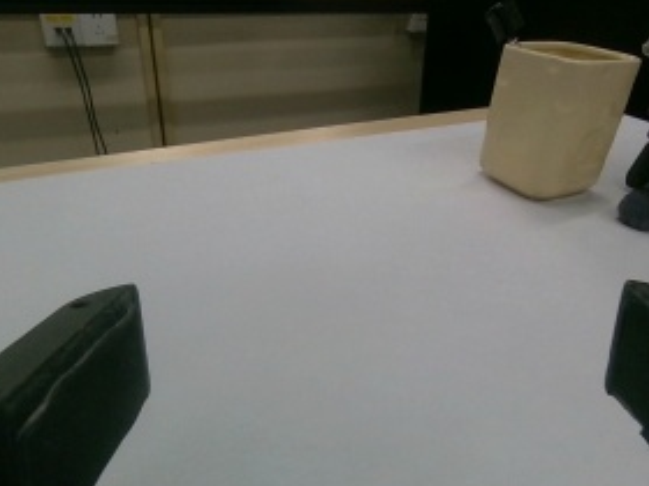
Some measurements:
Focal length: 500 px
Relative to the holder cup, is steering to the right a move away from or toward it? toward
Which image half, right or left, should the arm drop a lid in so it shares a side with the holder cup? right
